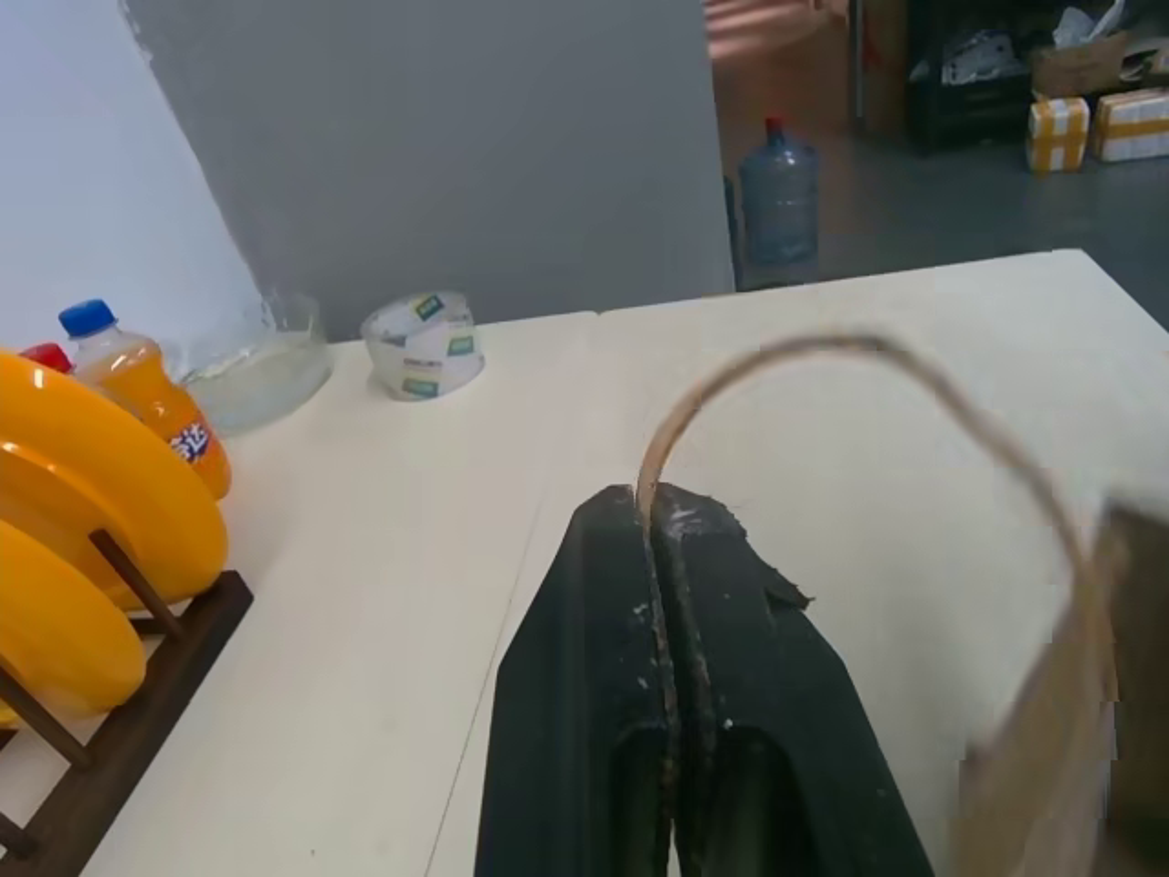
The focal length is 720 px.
Measured in 3D, the distance from the tape roll to the orange drink bottle is 20 cm.
Looking at the orange drink bottle and the tape roll, what sits nearer the lens is the orange drink bottle.
The span of the tape roll from edge to edge is 9 cm.
In camera coordinates, the dark wooden rack has a depth of 34 cm.
